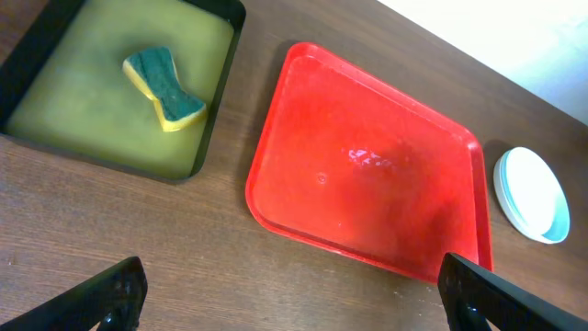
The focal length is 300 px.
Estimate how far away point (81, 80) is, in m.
0.31
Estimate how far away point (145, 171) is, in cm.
30.5
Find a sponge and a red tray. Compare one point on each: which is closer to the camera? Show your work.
Sponge: at (150, 65), depth ~ 32.8 cm
Red tray: at (366, 182), depth ~ 43.4 cm
Comparison: 32.8 < 43.4
Answer: sponge
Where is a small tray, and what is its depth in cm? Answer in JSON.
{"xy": [35, 65], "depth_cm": 29.8}
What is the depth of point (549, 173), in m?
0.61
